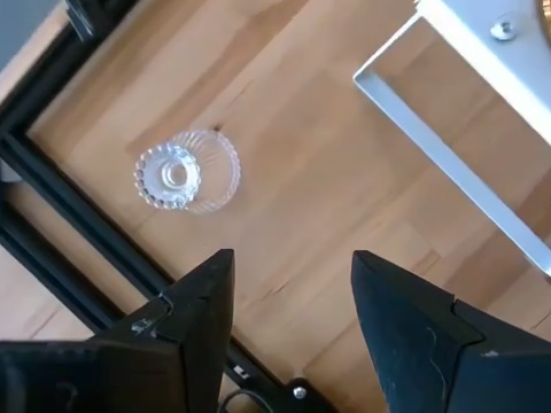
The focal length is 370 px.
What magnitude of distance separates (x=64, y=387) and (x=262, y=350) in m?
0.30

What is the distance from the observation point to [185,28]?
0.954 ft

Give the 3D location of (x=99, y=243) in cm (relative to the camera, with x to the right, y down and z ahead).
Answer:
(-14.3, 3.0, 29.4)

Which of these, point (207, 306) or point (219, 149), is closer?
point (207, 306)

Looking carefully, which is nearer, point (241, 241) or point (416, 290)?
point (416, 290)

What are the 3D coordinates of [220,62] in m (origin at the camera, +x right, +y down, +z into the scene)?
(-0.043, -0.114, 0.293)

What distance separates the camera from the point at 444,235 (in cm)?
30.5

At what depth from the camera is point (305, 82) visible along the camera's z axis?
294 mm

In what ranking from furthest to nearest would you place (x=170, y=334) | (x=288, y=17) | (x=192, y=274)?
(x=288, y=17)
(x=192, y=274)
(x=170, y=334)

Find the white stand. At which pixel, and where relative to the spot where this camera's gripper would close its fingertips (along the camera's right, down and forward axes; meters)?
(525, 96), offset (0.087, -0.061, 0.032)

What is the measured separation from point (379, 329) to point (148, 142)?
0.26 metres

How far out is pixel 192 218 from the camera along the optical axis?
30.8 cm

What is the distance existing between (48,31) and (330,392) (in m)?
0.38

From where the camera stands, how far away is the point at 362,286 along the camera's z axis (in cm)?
9.8

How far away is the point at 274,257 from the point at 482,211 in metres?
0.17

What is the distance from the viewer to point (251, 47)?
0.957ft

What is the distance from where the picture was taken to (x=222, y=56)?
0.29m

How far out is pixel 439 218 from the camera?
0.30 meters
